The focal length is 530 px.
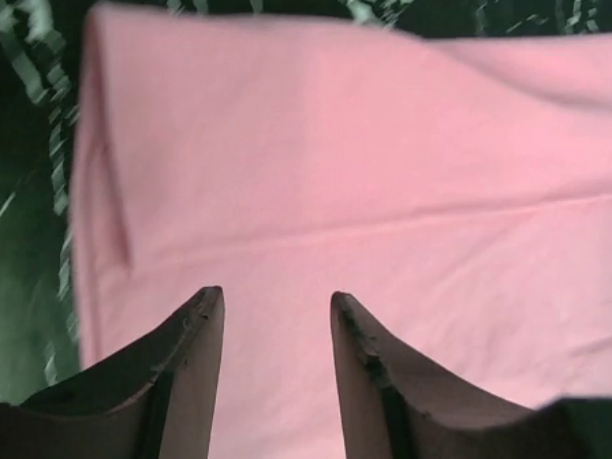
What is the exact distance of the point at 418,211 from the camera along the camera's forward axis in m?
0.31

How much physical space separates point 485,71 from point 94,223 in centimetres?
22.9

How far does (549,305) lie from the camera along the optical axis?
0.37 meters

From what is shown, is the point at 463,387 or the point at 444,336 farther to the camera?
the point at 444,336

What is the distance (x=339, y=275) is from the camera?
29.4 cm

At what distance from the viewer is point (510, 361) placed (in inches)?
14.28

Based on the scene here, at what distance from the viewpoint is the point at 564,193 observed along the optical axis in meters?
0.36

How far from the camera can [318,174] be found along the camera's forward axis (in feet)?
0.91

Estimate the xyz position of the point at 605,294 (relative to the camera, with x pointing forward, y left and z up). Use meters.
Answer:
(0.398, -0.221, -0.048)

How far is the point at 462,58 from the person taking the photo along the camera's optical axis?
0.991 ft

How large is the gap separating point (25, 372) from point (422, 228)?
0.22 meters

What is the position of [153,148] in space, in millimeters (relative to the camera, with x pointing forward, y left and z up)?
(235, 68, 36)

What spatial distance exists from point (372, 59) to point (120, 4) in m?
0.12

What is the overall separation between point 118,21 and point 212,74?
46mm

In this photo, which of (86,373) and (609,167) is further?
(609,167)

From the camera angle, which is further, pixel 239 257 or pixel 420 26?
pixel 420 26

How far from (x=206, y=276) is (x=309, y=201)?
65 millimetres

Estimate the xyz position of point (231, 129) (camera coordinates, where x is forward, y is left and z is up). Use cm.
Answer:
(25.0, 3.5, 4.7)

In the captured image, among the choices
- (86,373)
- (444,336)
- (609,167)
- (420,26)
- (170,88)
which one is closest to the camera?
(86,373)

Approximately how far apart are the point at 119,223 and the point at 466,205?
0.657 ft

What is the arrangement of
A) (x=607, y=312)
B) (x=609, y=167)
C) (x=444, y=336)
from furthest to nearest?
(x=607, y=312)
(x=609, y=167)
(x=444, y=336)

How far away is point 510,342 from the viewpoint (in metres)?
0.36

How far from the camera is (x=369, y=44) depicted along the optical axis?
0.894 feet
